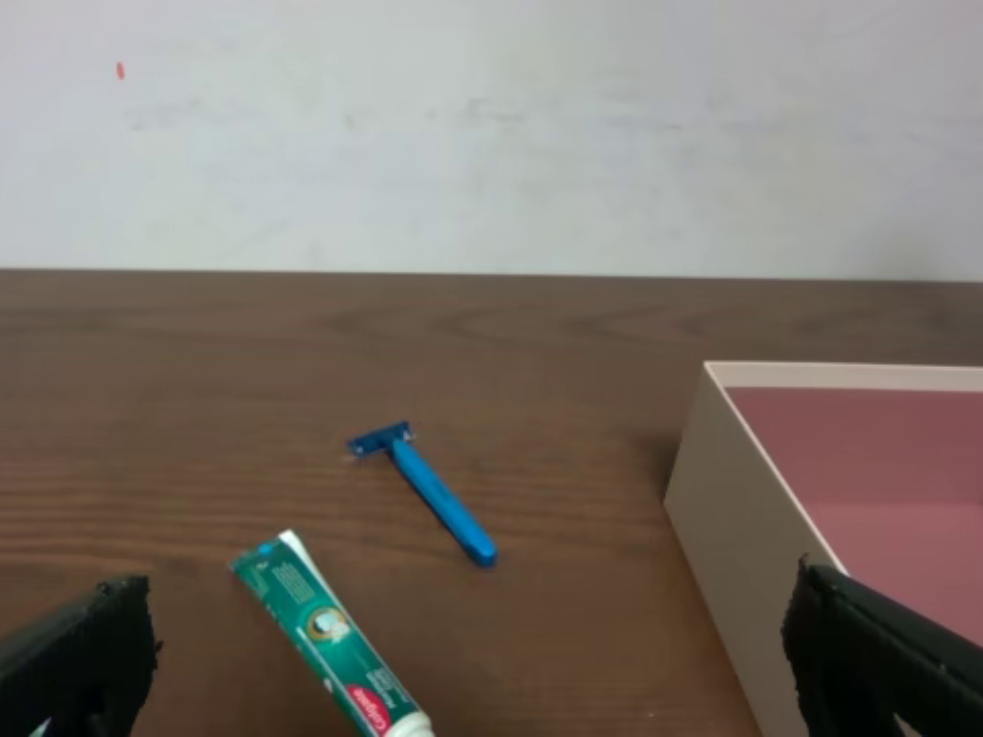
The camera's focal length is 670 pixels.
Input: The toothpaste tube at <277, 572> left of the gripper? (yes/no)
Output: Yes
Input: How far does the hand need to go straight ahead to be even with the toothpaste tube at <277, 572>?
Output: Around 15.7 centimetres to go.
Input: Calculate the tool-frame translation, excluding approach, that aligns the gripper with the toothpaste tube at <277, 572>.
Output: Go 8.0 centimetres left and 14.1 centimetres down.
